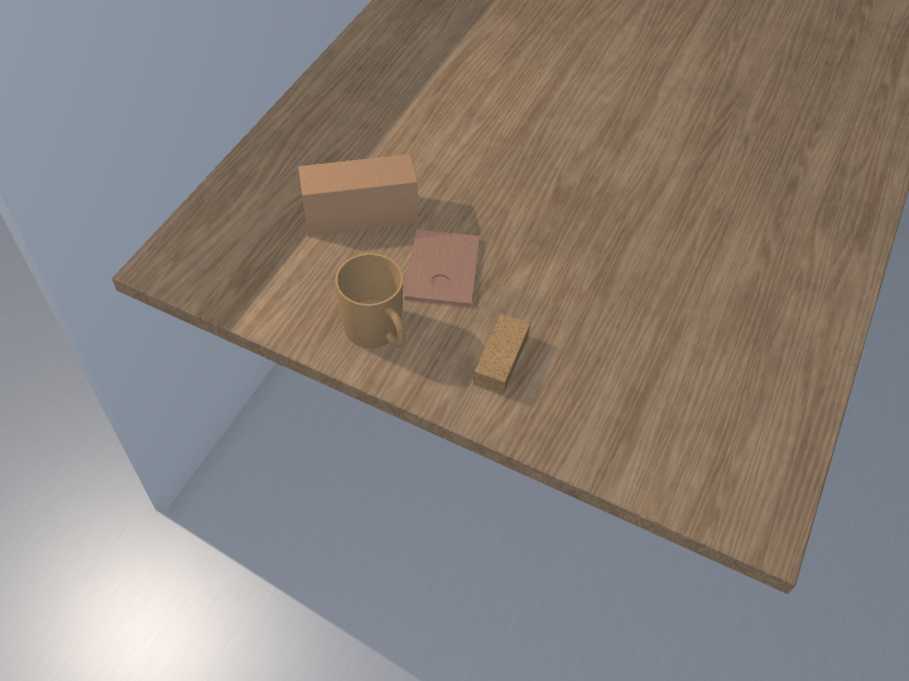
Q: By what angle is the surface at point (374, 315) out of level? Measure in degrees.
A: 89
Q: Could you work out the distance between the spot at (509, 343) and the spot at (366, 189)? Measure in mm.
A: 285
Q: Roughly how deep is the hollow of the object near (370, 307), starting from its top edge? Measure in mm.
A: 86
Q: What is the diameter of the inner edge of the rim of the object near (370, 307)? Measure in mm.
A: 76
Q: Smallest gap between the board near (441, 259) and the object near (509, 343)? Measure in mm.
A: 47
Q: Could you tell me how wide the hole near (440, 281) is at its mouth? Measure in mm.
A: 24
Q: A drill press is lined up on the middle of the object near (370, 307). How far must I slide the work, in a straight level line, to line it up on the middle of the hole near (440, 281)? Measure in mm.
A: 111
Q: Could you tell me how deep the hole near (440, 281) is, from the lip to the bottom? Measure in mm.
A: 3
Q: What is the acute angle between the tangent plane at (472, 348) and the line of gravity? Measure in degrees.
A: 90
